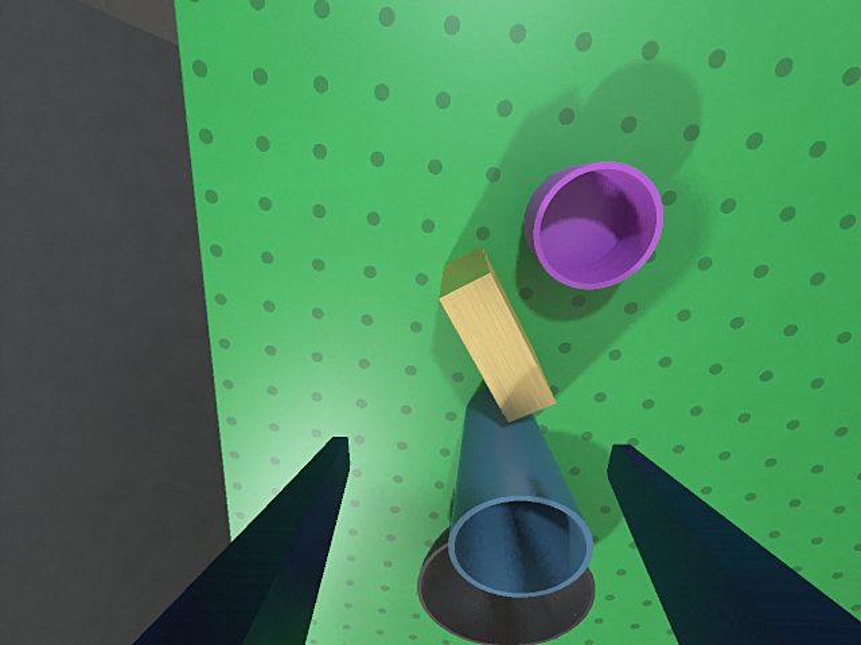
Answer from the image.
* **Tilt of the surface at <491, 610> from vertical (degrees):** 32
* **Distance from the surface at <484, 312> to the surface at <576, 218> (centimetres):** 9.2
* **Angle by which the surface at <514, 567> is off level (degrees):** 84
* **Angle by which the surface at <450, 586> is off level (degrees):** 54
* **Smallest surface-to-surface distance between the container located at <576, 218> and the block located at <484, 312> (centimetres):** 2.4
